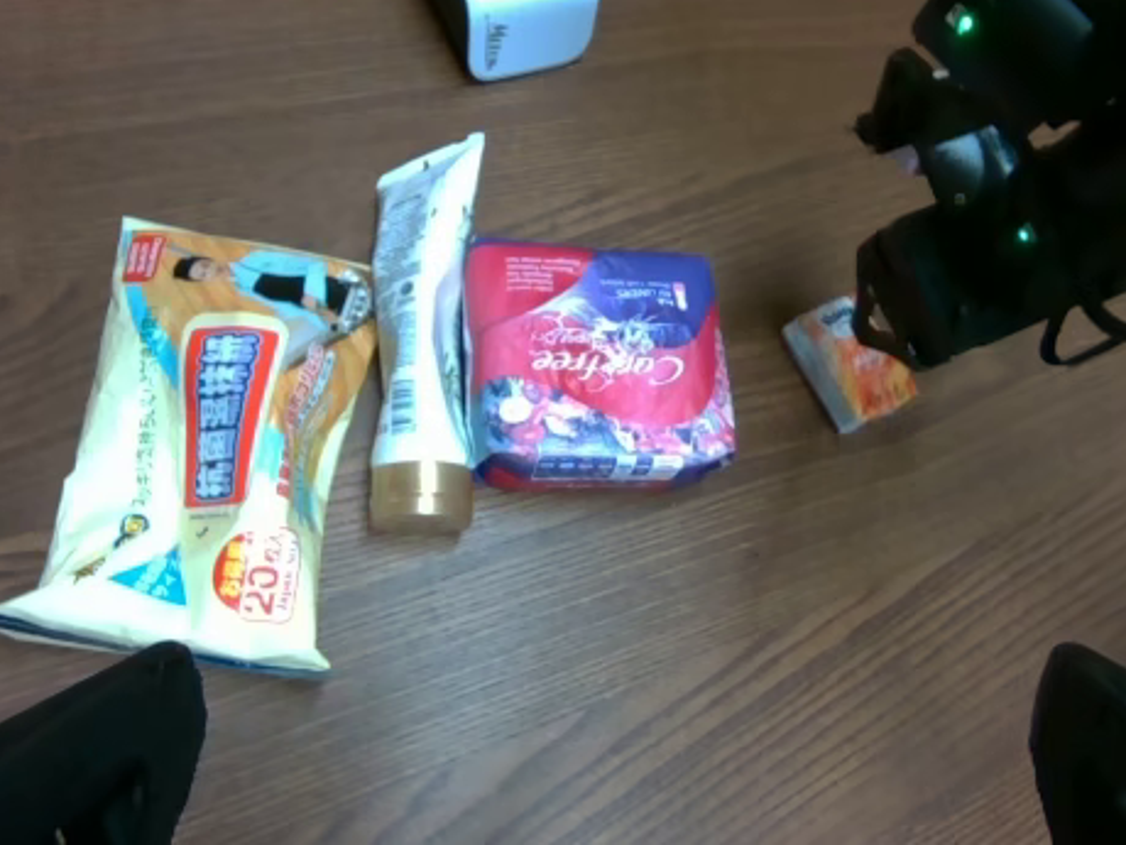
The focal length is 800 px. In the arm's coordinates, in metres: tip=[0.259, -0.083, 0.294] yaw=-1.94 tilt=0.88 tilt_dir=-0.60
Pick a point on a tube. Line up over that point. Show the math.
Tube: at (419, 498)
Spot straight below the gripper: (423, 724)
Error right in the image ≈ -0.014 m
Error up in the image ≈ 0.093 m
Image right, in the arm's axes = (cos(yaw), sin(yaw)) = (cos(-1.94), sin(-1.94)) = (-0.361, -0.933)
Image up, in the arm's axes = (-sin(yaw), cos(yaw)) = (0.933, -0.361)
Move = error right · image right + error up · image up = -0.014 · (-0.361, -0.933) + 0.093 · (0.933, -0.361) = (0.092, -0.021) m
Goal = tip + move = (0.259, -0.083) + (0.092, -0.021) = (0.351, -0.104) m
Length of the move = √(0.092² + (-0.021)²) = 0.094 m
Lined up to begin with (within 0.02 m)? 0.094 ≥ 0.02, so no
